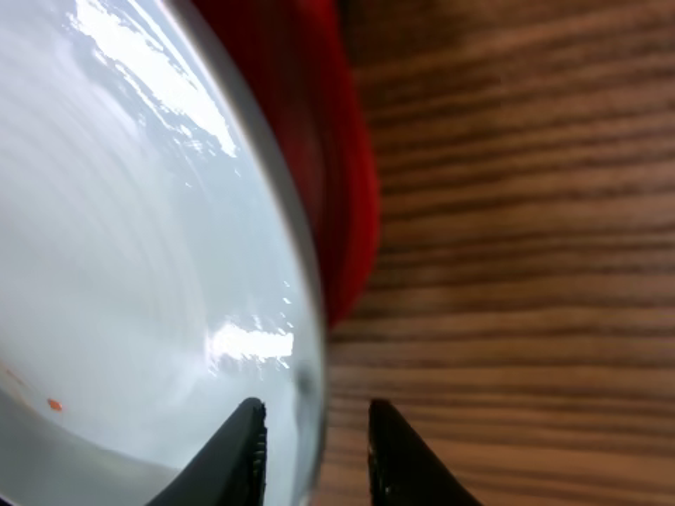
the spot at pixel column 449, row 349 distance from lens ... 109mm
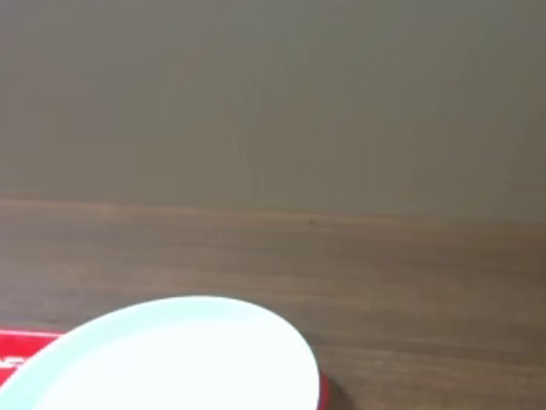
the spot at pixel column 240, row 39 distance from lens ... 592mm
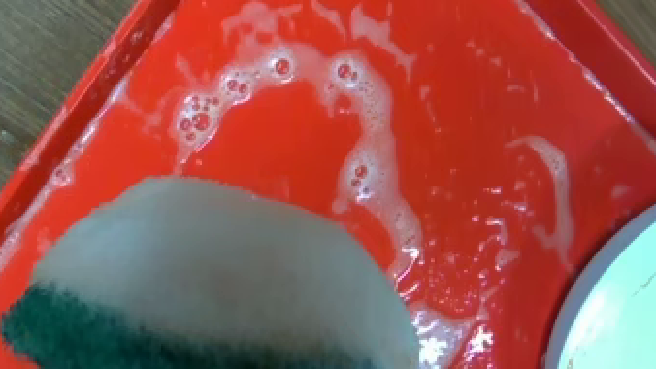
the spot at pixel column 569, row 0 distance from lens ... 273mm
